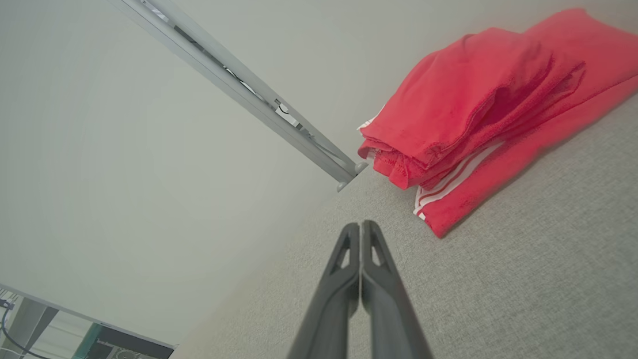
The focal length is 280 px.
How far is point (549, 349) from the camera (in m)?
0.144
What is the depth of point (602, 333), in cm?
13.4
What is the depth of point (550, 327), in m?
0.150
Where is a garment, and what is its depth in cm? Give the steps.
Pixel: (496, 102)
Edges: (389, 180), (601, 22)
Size in pixels = √((601 - 389)² + (180 - 22)²) = 264 px
Actual size ≈ 22.6 cm
Depth = focal length × actual size / size in pixels = 280 × 22.6 / 264 = 24.0 cm
